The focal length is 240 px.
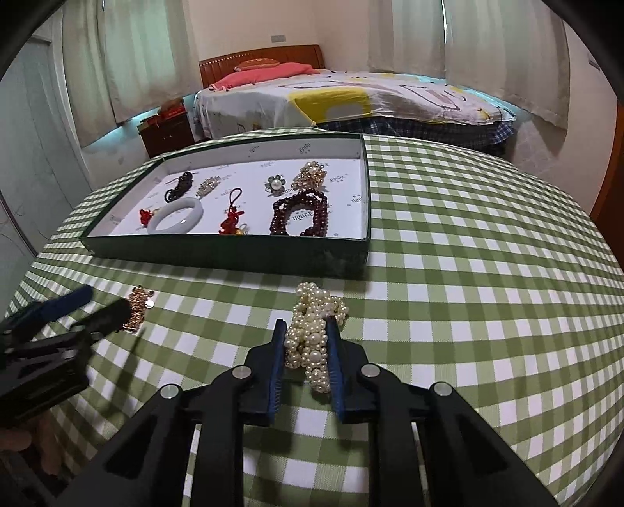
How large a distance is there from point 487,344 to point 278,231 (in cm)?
17.5

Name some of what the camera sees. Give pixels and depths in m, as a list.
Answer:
- tray [234, 254]: 0.162 m

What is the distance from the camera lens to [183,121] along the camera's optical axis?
159.1 cm

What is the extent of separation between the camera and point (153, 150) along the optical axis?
1.611 metres

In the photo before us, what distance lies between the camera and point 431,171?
0.263 metres

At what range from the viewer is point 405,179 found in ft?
0.817

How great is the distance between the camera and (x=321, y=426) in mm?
100

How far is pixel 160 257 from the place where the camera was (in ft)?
0.607

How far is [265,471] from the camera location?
84 mm

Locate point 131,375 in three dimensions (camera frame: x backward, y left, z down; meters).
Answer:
(-0.121, 0.120, 0.075)

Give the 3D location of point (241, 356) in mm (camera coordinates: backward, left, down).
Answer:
(-131, 37, 52)

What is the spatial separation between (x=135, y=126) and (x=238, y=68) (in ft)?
3.743

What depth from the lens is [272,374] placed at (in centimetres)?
7.7

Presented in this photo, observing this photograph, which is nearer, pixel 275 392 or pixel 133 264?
pixel 275 392

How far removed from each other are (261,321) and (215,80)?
2554mm

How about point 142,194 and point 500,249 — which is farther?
point 142,194

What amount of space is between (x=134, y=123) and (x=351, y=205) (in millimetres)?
2548

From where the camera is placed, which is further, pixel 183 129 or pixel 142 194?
pixel 183 129
